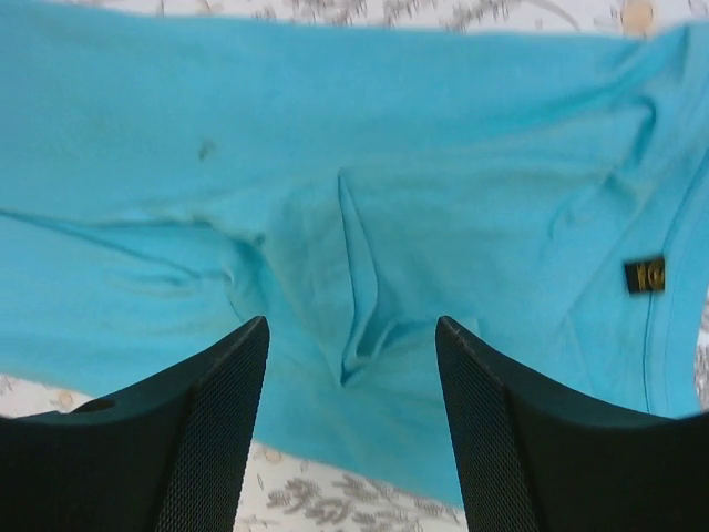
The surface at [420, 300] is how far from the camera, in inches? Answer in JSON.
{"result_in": 8.6}
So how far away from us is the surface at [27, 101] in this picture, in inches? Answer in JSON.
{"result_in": 9.6}
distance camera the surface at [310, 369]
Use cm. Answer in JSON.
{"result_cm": 23.1}
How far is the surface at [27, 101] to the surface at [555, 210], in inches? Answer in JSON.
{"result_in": 11.4}
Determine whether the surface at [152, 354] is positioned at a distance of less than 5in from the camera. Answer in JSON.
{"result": false}
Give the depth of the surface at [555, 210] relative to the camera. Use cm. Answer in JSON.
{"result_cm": 20.4}
